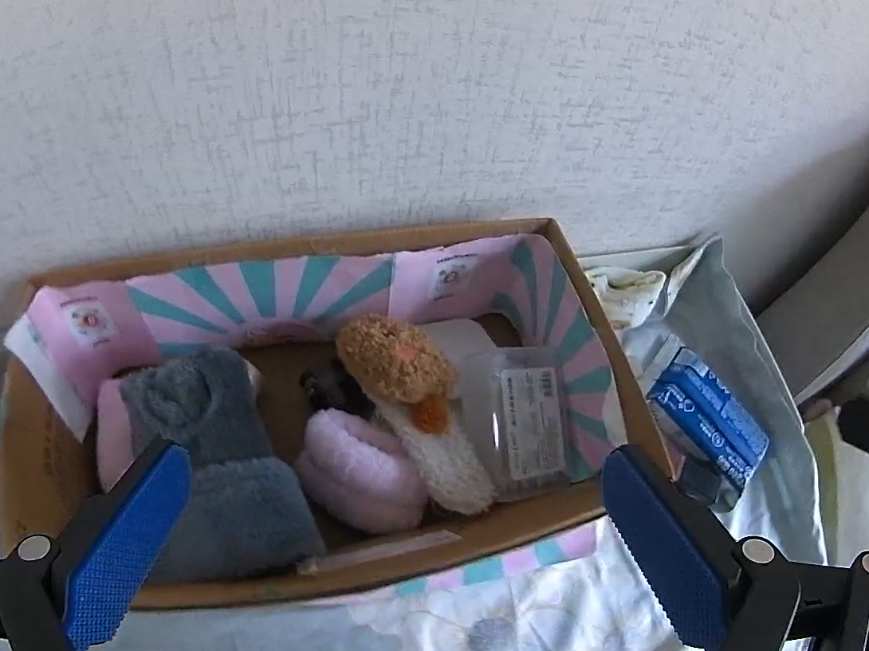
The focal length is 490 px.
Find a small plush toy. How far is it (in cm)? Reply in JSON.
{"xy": [395, 362], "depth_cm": 24.9}
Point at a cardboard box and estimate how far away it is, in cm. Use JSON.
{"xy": [45, 471], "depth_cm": 21.0}
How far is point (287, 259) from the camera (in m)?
0.25
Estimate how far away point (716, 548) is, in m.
0.06
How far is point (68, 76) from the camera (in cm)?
15.1
